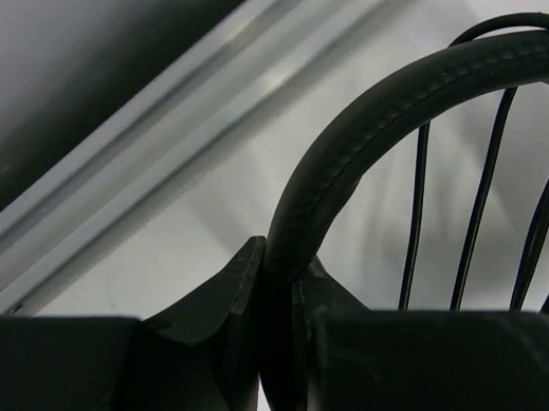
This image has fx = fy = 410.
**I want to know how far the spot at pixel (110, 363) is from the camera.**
0.034 m

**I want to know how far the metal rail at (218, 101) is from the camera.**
0.209 m

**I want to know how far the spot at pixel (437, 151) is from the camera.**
0.202 m

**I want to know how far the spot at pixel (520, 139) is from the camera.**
0.199 m

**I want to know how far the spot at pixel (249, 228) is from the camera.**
0.215 m

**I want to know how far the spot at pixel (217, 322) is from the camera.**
0.077 m

